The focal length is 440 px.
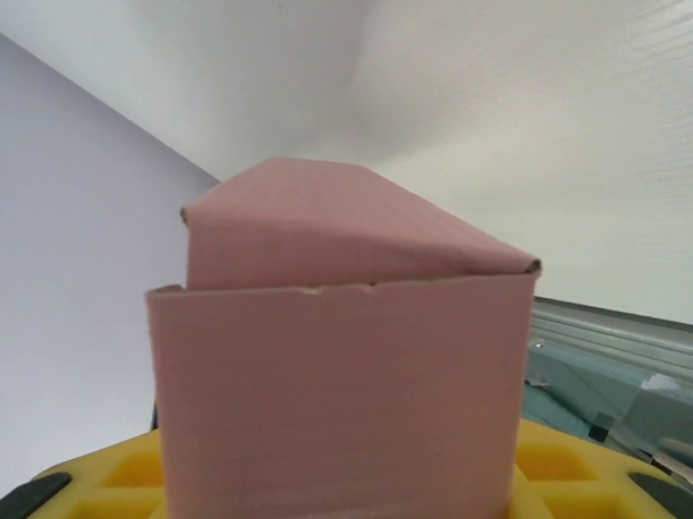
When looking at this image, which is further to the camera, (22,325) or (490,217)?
(22,325)

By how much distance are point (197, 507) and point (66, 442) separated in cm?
83.6

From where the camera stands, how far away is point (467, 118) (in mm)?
174

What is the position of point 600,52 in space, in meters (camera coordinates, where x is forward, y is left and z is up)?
(0.115, -0.066, 0.054)

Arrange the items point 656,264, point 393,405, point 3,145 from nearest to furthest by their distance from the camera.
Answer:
point 393,405, point 656,264, point 3,145

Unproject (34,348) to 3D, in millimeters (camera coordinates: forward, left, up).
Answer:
(644, 459, -131)

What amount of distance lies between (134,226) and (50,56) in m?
0.259

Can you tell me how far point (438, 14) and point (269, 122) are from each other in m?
0.195

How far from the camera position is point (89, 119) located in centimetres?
65.8

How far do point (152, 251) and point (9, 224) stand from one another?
191mm

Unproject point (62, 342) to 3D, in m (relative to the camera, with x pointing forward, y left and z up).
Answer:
(0.663, 0.429, -0.126)

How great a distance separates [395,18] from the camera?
0.474 feet

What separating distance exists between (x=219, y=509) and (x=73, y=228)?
2.386ft

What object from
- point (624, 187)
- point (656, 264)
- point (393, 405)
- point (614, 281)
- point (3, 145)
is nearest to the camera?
point (393, 405)

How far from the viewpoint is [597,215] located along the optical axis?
18.6 centimetres

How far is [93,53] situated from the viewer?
0.400m

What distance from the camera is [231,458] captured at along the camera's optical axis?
0.162 feet

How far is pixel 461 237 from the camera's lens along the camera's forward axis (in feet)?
0.188

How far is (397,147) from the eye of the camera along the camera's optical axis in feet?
0.763

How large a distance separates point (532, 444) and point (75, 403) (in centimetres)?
80.2

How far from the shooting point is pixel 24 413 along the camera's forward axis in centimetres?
65.8

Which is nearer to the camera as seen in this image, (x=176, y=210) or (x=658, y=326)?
(x=658, y=326)

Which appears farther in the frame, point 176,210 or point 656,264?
point 176,210
